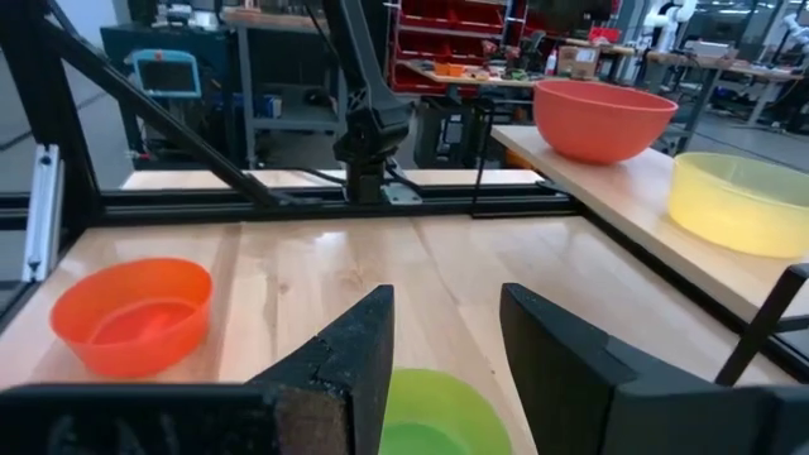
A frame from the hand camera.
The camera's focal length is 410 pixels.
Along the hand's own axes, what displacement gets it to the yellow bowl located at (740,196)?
Move 22.3 centimeters to the right, 2.2 centimeters down and 17.8 centimeters forward.
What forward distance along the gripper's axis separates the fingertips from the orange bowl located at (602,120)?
I'd say 31.9 centimeters.
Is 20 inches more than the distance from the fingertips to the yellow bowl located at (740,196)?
yes
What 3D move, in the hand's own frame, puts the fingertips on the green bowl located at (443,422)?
In the end effector's own frame, reaching the green bowl located at (443,422) takes a move of 1.7 centimeters to the right, 18.6 centimeters down and 13.8 centimeters forward.
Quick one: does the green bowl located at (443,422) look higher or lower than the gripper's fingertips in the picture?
The green bowl located at (443,422) is lower in the picture.
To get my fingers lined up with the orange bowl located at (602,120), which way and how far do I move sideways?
It's 18.3 centimeters to the right.
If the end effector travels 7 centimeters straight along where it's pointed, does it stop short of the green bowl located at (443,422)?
yes
